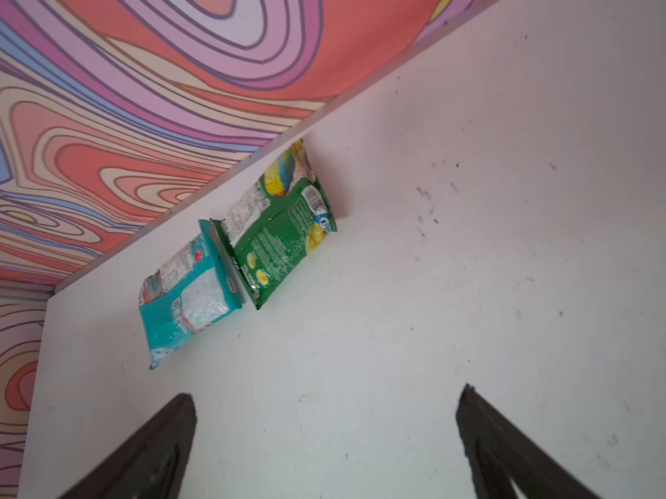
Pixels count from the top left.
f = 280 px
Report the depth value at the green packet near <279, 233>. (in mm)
306 millimetres.

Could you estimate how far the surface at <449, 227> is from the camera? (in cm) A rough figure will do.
About 26 centimetres from the camera.

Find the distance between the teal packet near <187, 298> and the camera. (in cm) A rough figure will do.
Looks like 35 centimetres.

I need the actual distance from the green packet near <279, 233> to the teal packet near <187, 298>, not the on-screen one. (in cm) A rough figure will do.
About 15 centimetres.

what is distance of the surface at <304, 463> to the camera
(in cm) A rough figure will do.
Somewhere near 27 centimetres.

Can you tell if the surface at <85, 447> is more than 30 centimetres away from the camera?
yes

